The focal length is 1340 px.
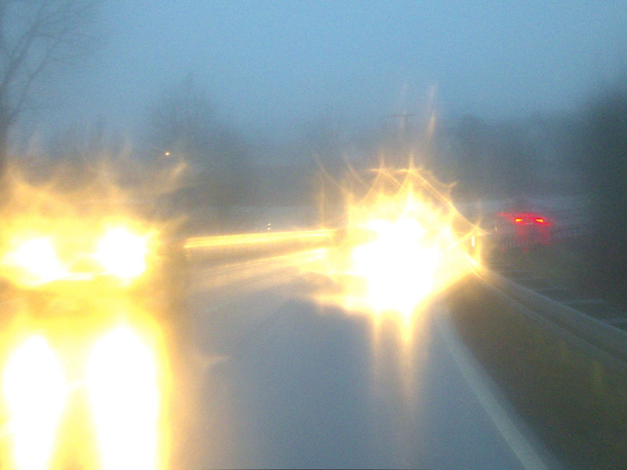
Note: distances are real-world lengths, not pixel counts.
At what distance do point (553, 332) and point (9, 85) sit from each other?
53676 millimetres

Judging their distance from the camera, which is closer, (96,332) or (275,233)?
(96,332)

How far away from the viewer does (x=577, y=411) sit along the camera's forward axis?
10.6 metres

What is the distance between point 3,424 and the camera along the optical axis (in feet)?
28.7

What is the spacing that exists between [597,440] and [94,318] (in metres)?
11.2

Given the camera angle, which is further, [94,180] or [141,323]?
[94,180]

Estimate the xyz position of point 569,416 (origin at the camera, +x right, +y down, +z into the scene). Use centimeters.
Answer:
(197, 139, 1036)

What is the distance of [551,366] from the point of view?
14.0 meters

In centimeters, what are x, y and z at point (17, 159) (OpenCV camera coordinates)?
(-1442, -366, 6540)

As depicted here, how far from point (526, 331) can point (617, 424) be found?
7544 mm

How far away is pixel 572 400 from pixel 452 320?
754 cm

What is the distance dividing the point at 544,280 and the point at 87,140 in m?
35.2

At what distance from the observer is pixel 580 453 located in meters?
8.90

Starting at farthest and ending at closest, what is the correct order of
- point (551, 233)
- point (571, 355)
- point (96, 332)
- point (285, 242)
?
1. point (551, 233)
2. point (285, 242)
3. point (96, 332)
4. point (571, 355)

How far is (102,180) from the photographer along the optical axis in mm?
49589

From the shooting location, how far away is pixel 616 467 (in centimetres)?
842

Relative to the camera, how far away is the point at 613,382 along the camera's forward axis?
37.4 feet

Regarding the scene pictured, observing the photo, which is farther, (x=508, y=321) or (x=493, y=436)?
(x=508, y=321)

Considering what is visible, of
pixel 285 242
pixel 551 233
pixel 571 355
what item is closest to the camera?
pixel 571 355

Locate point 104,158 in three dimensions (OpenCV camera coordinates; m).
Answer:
(-7.63, -2.75, 48.86)

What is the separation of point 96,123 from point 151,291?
30589mm

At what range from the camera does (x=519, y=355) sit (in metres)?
14.8

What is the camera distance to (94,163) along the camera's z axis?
1968 inches
